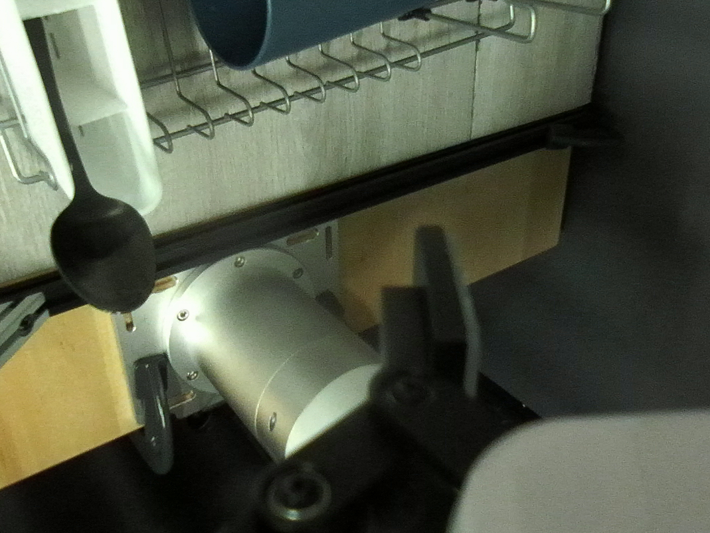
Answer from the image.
For this image, is the camera closer to the white holder at column 117, row 155 or not, when compared with the spot at pixel column 56, row 319? -> yep
For this image, is the camera closer to the spot at pixel column 119, row 273 or not, when compared with the spot at pixel column 606, row 333? -> yep
For this image, is the camera closer to the spot at pixel column 299, row 145 or not, when compared with the spot at pixel column 693, row 6? -> yep
Is the gap between the camera and the spot at pixel column 442, row 201 smaller than 1.2 meters? -> yep
Find the distance between the spot at pixel column 190, row 405 and the camera. -> 0.567 meters
Checking: how far is the spot at pixel column 299, row 145 from the white holder at column 117, row 155? -> 0.192 meters
What's the length of the vector from the spot at pixel column 606, row 333 to the spot at pixel column 119, row 273? -> 0.631 meters
